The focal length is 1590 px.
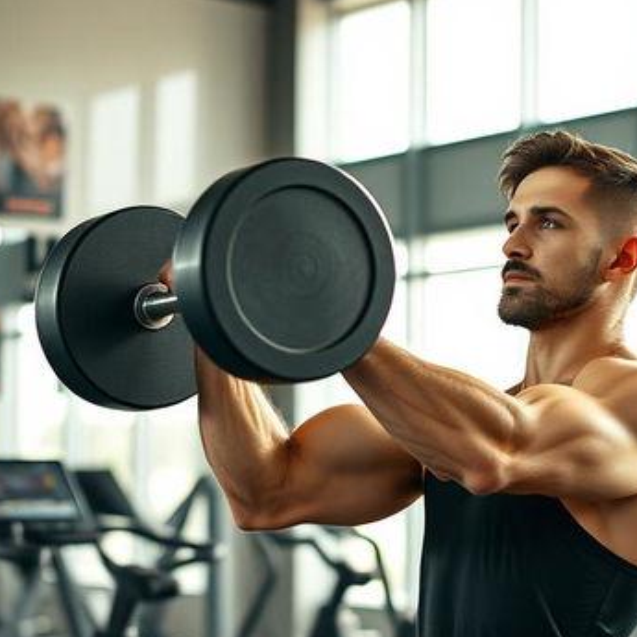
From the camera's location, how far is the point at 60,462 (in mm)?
6033

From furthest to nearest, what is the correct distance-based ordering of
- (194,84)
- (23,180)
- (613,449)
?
1. (194,84)
2. (23,180)
3. (613,449)

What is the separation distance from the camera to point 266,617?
9762 millimetres

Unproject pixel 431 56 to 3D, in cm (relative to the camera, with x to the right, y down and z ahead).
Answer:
(68, -157, 956)

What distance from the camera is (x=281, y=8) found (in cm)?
993

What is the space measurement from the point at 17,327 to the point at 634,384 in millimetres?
6518

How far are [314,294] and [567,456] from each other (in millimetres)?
343

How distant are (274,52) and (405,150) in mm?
1093

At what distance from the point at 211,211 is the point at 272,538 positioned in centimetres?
529

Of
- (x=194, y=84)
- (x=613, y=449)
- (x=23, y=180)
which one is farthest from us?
(x=194, y=84)

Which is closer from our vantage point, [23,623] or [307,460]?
[307,460]

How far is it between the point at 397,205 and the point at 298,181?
797cm

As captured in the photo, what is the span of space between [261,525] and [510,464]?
1.43 feet

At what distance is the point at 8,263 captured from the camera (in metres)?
7.97

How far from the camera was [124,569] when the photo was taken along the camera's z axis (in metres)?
4.47

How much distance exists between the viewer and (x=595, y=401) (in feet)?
5.55

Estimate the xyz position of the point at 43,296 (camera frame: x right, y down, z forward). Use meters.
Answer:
(-0.32, -0.03, 1.88)

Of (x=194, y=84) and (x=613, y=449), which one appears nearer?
(x=613, y=449)

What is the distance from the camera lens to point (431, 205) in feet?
30.4

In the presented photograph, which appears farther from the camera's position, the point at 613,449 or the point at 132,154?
the point at 132,154

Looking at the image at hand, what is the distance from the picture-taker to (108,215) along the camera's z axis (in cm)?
189

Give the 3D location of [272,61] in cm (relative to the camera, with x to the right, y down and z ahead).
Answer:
(-28, -158, 992)

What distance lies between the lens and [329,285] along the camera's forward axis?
1478 mm
